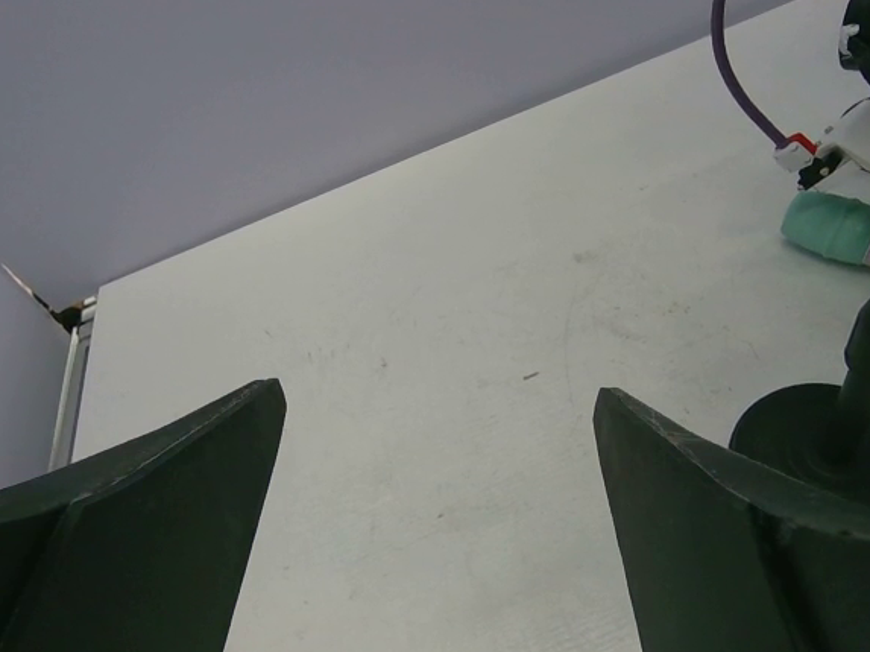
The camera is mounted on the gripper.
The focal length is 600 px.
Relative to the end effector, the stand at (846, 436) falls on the right.
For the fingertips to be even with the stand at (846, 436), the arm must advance 3.0in.
